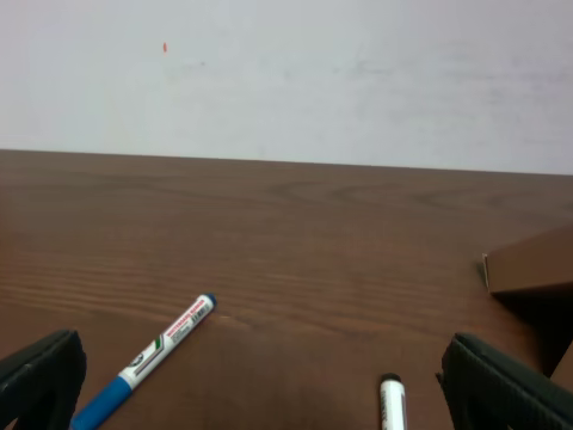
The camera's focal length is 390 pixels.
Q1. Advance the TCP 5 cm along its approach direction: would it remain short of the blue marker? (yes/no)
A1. yes

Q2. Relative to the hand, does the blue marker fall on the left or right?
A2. left

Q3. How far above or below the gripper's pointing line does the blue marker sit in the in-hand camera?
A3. 15.0 cm down

